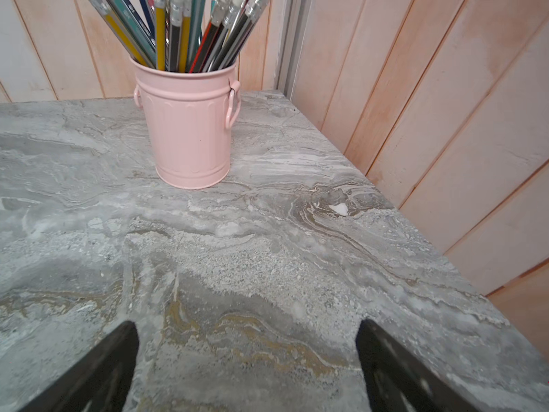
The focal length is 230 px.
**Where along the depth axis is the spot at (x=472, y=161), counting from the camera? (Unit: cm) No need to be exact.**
Around 25 centimetres

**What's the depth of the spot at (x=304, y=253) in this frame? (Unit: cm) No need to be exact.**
Around 23 centimetres

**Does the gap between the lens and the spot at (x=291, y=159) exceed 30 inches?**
No

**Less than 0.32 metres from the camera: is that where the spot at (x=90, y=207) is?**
Yes

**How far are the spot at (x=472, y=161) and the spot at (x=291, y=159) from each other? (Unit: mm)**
Around 191 millimetres

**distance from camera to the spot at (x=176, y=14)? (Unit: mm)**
Around 130 millimetres

